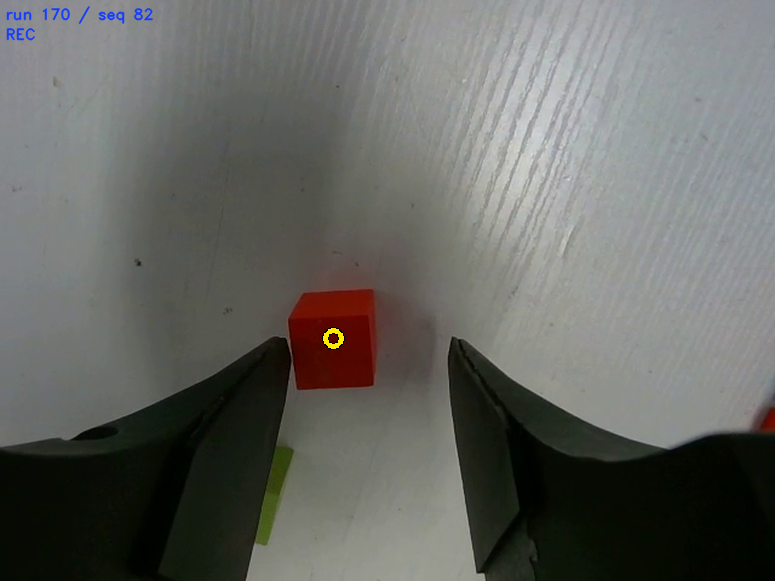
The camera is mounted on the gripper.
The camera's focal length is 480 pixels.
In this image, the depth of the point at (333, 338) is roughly 0.145 meters.
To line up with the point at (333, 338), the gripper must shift left.
